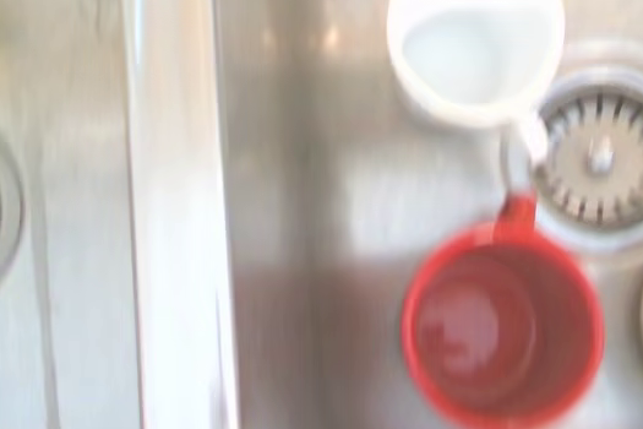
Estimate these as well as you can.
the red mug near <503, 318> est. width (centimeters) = 9.3
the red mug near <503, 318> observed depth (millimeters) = 427
